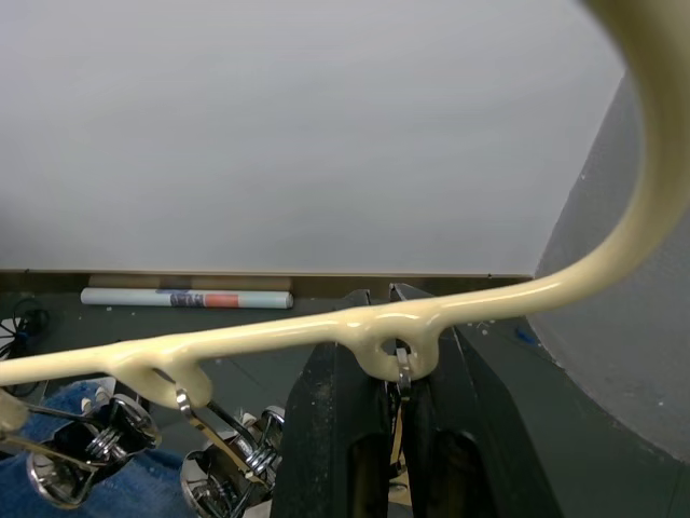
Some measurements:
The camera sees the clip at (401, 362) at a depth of 6.8 centimetres.
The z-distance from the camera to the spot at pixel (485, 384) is 6.6 centimetres.
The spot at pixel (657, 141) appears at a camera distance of 6.4 centimetres.
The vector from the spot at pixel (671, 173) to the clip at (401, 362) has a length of 5.0 centimetres.
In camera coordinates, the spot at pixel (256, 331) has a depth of 7.0 centimetres.
